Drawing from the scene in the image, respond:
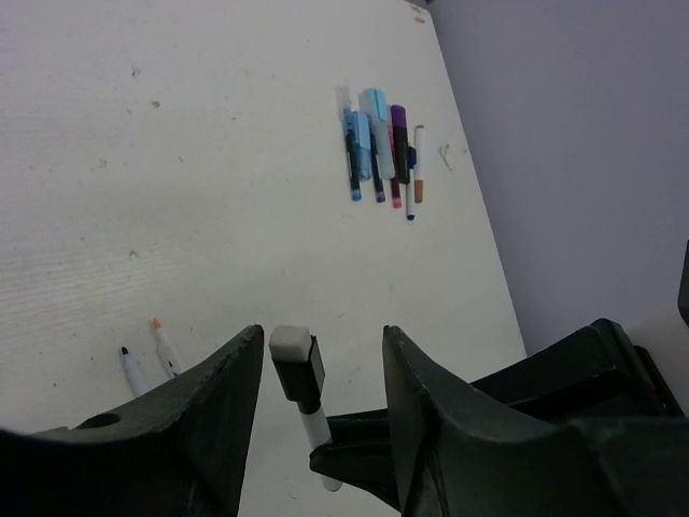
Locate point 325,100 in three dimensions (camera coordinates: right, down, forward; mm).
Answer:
(-29, -183, 477)

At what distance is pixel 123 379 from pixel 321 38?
16.61 inches

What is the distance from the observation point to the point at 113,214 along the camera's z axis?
0.968ft

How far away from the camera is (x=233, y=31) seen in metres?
0.402

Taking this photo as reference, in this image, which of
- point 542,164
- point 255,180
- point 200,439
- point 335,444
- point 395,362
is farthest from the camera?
point 542,164

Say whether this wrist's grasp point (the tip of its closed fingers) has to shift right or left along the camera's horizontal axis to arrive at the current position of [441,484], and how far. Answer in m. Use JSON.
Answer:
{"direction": "right", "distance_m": 0.022}

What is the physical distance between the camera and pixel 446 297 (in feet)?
1.888

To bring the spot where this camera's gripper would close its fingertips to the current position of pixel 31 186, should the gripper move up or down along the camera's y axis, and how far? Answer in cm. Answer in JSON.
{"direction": "up", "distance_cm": 7.2}

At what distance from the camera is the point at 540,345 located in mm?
751

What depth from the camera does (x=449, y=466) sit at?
2.39 inches

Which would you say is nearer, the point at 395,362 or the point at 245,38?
the point at 395,362

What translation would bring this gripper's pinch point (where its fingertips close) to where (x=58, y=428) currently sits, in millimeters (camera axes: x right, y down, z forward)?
(-156, 69, 85)

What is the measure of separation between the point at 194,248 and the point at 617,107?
0.628 m

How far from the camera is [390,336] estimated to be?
130 millimetres

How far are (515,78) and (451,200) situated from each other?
0.255 metres

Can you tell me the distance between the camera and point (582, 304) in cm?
69.3

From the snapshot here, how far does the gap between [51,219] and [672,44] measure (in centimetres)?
74.3

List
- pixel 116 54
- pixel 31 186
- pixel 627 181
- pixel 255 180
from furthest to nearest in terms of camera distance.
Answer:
1. pixel 627 181
2. pixel 255 180
3. pixel 116 54
4. pixel 31 186

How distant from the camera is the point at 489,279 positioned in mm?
675

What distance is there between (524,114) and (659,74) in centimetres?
18.4

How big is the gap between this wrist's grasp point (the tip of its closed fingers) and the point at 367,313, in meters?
0.314

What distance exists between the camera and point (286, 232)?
40.2 cm

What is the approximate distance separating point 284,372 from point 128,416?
0.065 metres

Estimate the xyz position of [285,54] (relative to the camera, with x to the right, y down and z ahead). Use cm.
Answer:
(-7.0, -22.2, 44.7)

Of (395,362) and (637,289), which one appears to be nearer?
(395,362)

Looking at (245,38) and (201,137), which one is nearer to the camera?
(201,137)

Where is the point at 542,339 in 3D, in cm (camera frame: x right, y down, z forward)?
(34.2, 14.0, 74.8)
